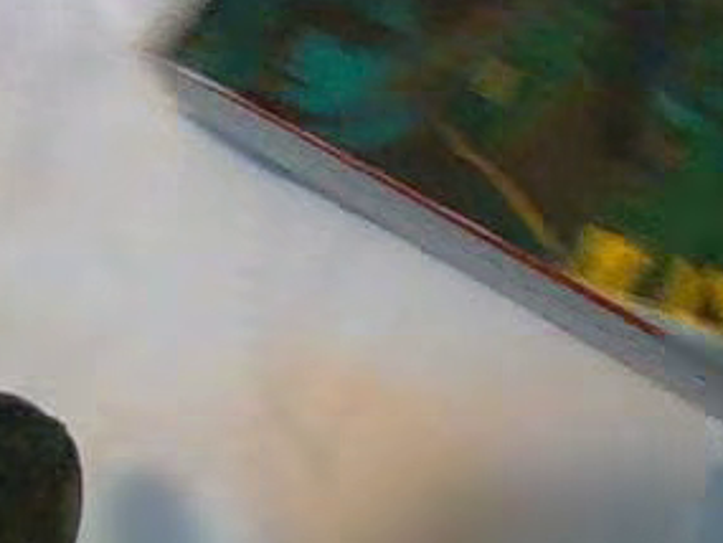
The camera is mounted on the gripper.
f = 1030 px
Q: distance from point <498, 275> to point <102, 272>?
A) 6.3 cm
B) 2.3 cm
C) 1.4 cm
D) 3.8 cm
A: A
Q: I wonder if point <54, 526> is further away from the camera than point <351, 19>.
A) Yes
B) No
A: B
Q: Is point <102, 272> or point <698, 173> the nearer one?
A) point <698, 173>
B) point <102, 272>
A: A
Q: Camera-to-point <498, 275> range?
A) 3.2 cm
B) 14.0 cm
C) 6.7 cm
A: B
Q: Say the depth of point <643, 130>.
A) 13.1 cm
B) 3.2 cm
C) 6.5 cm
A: A
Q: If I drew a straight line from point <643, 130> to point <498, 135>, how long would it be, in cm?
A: 1.8 cm.
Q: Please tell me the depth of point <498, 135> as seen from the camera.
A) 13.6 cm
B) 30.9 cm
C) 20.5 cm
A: A
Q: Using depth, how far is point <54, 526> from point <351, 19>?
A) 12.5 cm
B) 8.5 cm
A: B
